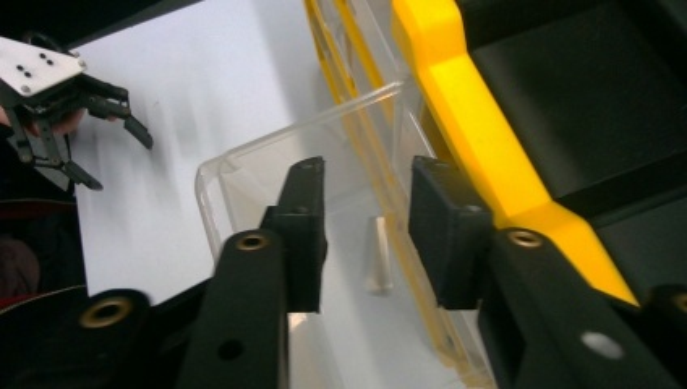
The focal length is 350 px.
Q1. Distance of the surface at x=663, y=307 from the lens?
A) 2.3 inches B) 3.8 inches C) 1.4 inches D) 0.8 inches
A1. A

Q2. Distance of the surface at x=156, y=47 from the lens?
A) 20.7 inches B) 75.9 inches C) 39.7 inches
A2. A

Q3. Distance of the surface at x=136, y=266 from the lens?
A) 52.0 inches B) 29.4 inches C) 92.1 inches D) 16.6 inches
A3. D

